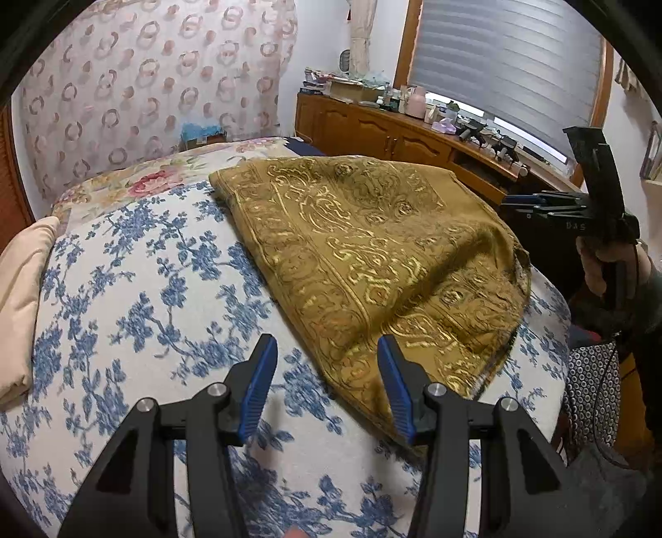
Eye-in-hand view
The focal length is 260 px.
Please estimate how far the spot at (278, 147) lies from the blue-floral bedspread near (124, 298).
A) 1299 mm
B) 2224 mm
A) 1299 mm
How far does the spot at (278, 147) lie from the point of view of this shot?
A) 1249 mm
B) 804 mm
A) 1249 mm
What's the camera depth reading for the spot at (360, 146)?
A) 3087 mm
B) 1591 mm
B) 1591 mm
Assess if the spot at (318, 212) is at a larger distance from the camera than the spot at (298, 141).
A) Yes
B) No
B) No
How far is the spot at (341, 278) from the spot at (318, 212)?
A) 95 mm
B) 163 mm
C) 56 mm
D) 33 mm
A) 95 mm
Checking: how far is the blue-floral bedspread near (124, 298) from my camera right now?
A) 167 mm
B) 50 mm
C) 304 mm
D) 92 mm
A) 167 mm
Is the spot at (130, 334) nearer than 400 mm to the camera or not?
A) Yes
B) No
A) Yes
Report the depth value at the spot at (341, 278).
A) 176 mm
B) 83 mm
A) 176 mm
